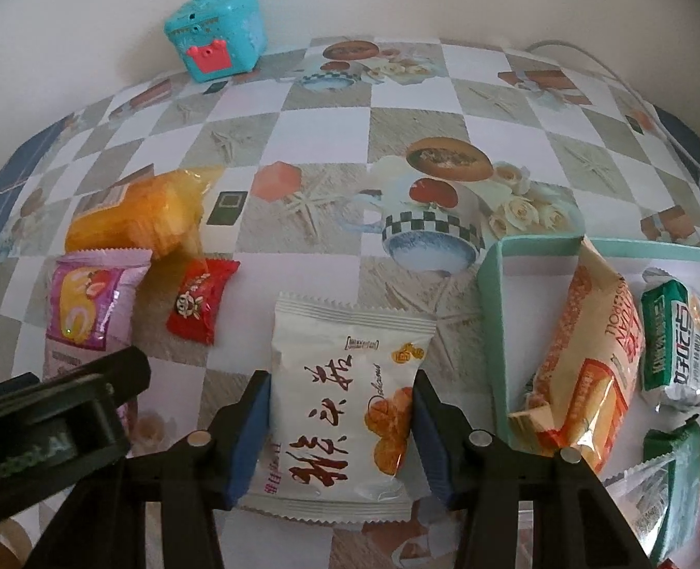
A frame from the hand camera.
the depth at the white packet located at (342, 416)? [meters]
0.099 meters.

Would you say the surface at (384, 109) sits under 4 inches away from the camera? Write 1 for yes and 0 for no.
0

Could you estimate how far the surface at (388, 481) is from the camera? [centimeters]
9.3 centimeters.

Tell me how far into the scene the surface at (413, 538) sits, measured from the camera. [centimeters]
9.6 centimeters.

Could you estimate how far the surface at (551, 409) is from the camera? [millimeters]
83 millimeters.

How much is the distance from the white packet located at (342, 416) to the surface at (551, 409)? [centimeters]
7.0 centimeters.

